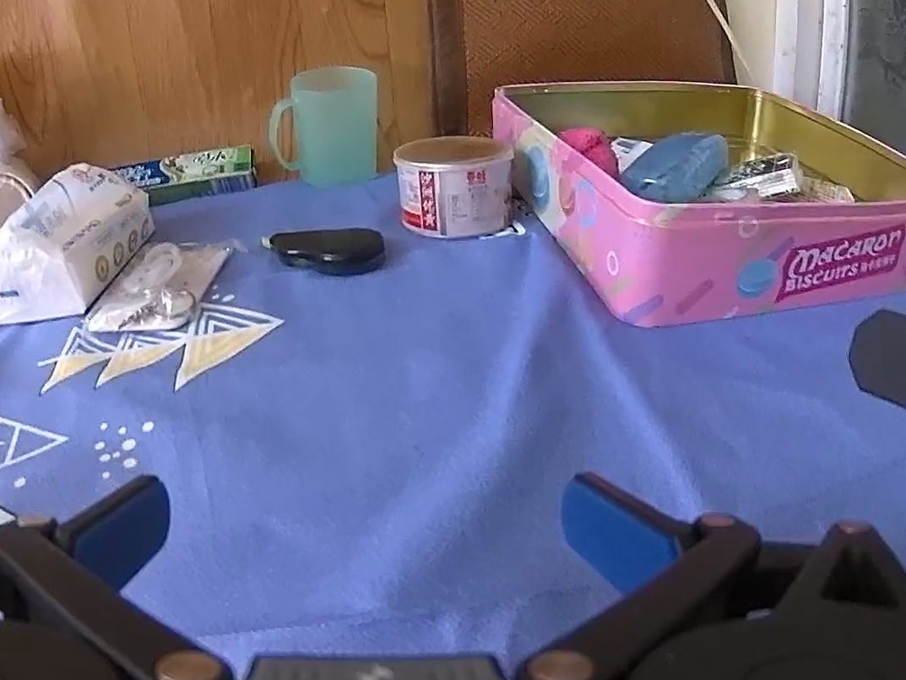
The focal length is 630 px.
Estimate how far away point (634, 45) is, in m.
0.587
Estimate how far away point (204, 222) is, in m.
0.511
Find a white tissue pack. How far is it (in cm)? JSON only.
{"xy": [61, 247], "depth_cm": 37.6}
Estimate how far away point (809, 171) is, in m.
0.486
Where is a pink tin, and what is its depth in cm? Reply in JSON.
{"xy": [661, 262], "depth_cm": 29.2}
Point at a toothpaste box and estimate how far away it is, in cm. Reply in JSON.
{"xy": [211, 171], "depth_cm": 58.1}
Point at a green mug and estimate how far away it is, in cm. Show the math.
Position in the image: (333, 102)
Edge pixels: (268, 126), (377, 126)
Size in the image = 377 − 268 = 109 px
Actual size ≈ 10.0 cm
Distance from the camera = focal length × actual size / size in the image = 630 × 10.0 / 109 = 57.8 cm
